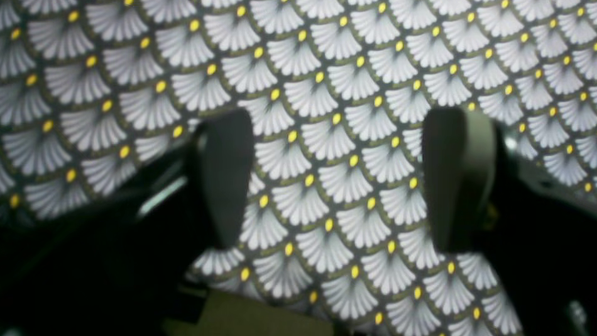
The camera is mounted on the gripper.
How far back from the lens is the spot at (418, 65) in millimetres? 209
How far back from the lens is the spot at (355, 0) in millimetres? 210
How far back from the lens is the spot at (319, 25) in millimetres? 207
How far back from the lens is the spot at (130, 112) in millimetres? 196
